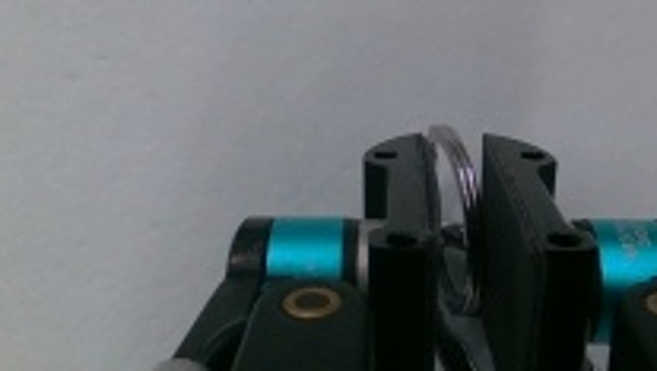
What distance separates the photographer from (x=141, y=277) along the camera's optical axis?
137 mm

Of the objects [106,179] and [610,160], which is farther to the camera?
[106,179]

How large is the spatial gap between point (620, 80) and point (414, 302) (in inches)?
2.89

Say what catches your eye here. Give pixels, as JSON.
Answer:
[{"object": "key ring", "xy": [445, 175]}]

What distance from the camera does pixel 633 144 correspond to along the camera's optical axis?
12.1 cm

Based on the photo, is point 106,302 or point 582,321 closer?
point 582,321

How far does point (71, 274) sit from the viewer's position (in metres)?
0.141

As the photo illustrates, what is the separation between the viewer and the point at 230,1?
14.5 centimetres

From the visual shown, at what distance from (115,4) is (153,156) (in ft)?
0.118

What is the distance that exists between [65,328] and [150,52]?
5.8 centimetres

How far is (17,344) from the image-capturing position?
14.1cm

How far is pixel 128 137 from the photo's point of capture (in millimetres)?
144

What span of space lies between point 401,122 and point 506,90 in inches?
0.82

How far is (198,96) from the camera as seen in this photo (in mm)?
142

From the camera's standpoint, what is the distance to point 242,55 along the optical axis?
0.465ft

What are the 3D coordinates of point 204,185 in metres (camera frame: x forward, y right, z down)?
(0.138, -0.024, 0.000)

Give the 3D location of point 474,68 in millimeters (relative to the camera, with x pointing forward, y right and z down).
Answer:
(130, 28, -23)

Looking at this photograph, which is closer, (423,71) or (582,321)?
(582,321)
